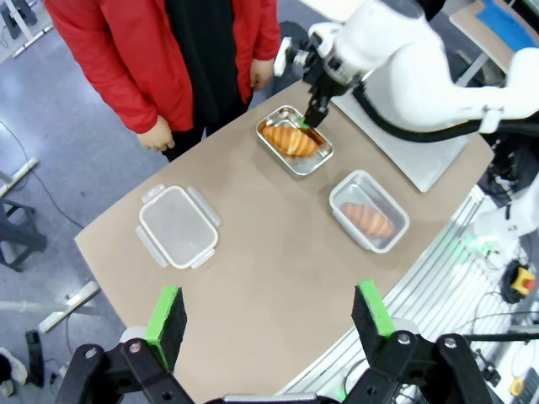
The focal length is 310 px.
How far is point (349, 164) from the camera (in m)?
0.791
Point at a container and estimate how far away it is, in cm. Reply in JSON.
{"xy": [358, 188], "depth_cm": 76.4}
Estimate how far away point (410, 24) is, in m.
0.344
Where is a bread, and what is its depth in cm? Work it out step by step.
Position in the image: (290, 142)
Edge pixels: (267, 140), (315, 143)
Span in the image = √((315 − 267)² + (143 − 140)²) = 48 px
Physical span ≈ 12.3 cm
Depth = focal length × physical span ÷ span in the image = 310 × 12.3 ÷ 48 = 79.4 cm
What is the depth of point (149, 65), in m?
0.518
